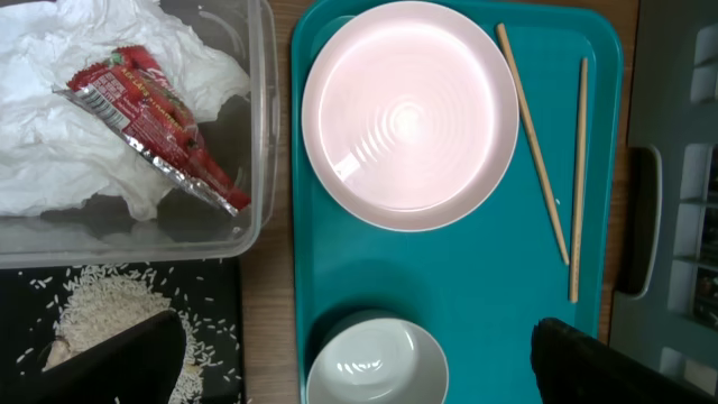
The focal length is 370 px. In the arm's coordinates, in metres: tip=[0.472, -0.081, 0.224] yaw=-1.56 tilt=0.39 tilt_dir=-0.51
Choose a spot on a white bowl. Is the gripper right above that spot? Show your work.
White bowl: at (379, 365)
Where the gripper would land: (306, 212)
Error right in the image ≈ 0.067 m
Error up in the image ≈ -0.149 m
Image right, in the arm's axes = (cos(yaw), sin(yaw)) = (cos(-1.56), sin(-1.56)) = (0.011, -1.000)
Image up, in the arm's axes = (-sin(yaw), cos(yaw)) = (1.000, 0.011)
Move = error right * image right + error up * image up = 0.067 * (0.011, -1.000) + (-0.149) * (1.000, 0.011) = (-0.148, -0.069) m
Target = tip + move = (0.472, -0.081) + (-0.148, -0.069) = (0.324, -0.150) m
Distance to move = sqrt((-0.148)^2 + (-0.069)^2) = 0.163 m
Lined up (within 0.02 m)? 0.163 >= 0.02, so no
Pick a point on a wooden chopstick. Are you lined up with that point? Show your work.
Wooden chopstick: at (505, 44)
Where the gripper would land: (306, 212)
Error right in the image ≈ 0.176 m
Error up in the image ≈ 0.148 m
Image right, in the arm's axes = (cos(yaw), sin(yaw)) = (cos(-1.56), sin(-1.56)) = (0.011, -1.000)
Image up, in the arm's axes = (-sin(yaw), cos(yaw)) = (1.000, 0.011)
Move = error right * image right + error up * image up = 0.176 * (0.011, -1.000) + 0.148 * (1.000, 0.011) = (0.150, -0.174) m
Target = tip + move = (0.472, -0.081) + (0.150, -0.174) = (0.622, -0.255) m
Distance to move = sqrt(0.150^2 + (-0.174)^2) = 0.230 m
Lined up (within 0.02 m)? 0.230 >= 0.02, so no
